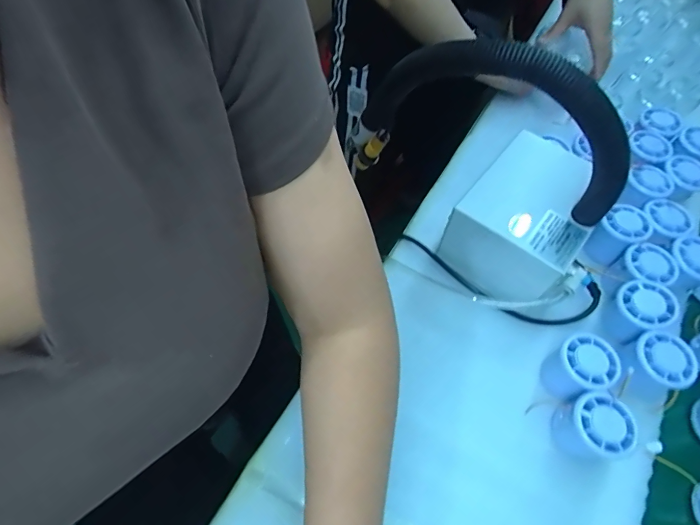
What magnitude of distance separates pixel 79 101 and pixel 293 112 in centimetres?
7.9

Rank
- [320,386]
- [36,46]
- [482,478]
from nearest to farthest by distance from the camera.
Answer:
[36,46]
[320,386]
[482,478]

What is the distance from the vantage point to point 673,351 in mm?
411

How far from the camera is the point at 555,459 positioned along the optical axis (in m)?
0.389

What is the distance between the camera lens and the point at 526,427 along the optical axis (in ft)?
1.341

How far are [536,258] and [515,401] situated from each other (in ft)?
0.492

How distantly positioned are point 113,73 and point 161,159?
2.8cm

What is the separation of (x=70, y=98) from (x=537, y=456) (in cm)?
44.6

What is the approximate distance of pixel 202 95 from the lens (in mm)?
136

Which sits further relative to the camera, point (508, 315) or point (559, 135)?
point (559, 135)

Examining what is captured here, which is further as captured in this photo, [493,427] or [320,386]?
[493,427]

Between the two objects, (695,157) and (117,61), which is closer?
(117,61)

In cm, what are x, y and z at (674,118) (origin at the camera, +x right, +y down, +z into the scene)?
(47.3, -21.0, 59.4)

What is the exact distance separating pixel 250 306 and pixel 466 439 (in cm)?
30.6

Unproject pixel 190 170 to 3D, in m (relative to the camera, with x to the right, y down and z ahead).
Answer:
(-0.057, -0.033, 0.146)

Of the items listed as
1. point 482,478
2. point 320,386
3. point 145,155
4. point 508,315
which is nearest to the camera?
point 145,155

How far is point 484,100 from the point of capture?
2.157 ft

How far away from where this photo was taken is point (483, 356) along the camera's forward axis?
442mm

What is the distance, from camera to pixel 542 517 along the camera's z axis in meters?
0.368

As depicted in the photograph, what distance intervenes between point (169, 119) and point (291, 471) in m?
0.358

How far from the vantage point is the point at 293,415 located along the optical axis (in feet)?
1.347

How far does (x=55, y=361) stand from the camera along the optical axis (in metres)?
0.137

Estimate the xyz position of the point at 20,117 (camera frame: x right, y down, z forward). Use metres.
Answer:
(-0.089, -0.039, 0.110)
